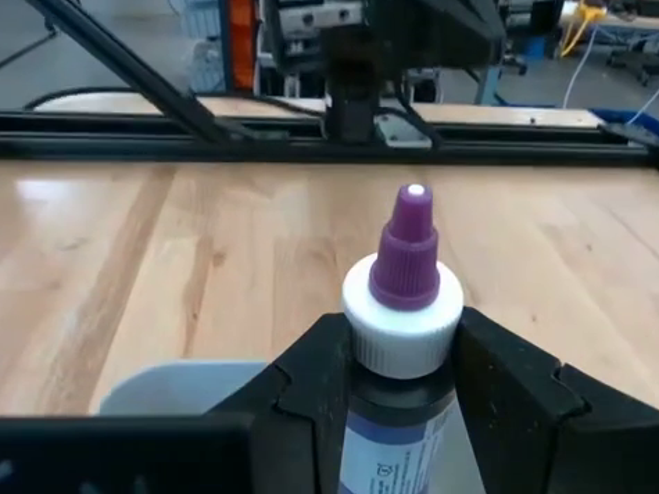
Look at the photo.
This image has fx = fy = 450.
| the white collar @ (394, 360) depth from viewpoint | 93 mm. |
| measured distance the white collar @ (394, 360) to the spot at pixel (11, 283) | 311 mm. |
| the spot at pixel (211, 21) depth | 2218 mm. |
